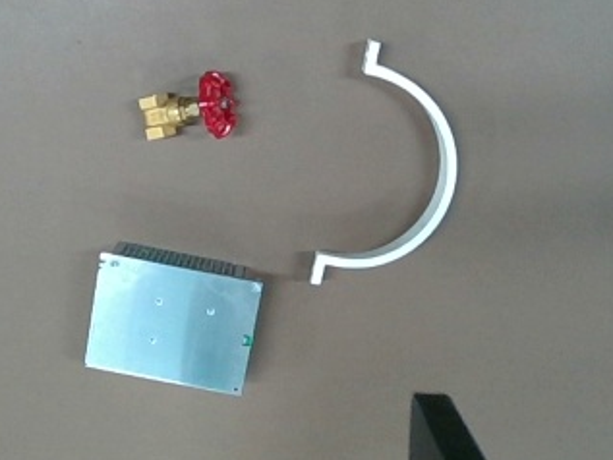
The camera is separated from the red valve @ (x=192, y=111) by 57 centimeters.
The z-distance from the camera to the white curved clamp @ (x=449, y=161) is 59 centimeters.
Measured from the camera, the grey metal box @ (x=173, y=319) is 60 centimeters away.
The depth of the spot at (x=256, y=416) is 67 centimeters.
